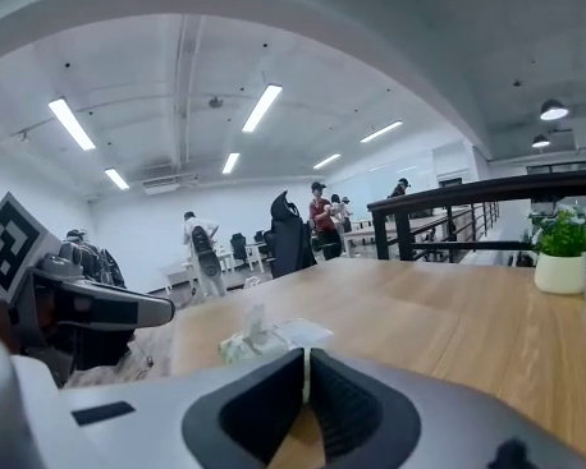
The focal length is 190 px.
The pack at pixel 264,336 from the spot at pixel 163,118, distance? (Unit: meters) Answer: 4.43 meters
How far from the camera would you say the pack at pixel 264,336 is? (Unit: meters) Answer: 0.25 meters
What's the camera depth reading for the spot at pixel 163,118? (Unit: meters) Answer: 3.09 meters
What's the camera depth reading for the spot at pixel 372,160? (Unit: meters) Answer: 5.38 meters
Please tell me whether the spot at pixel 230,221 or the spot at pixel 285,226 is farther from the camera. Answer: The spot at pixel 230,221
How far into the scene is the spot at pixel 172,164, counting from the camera? (Unit: meters) Answer: 4.79 meters
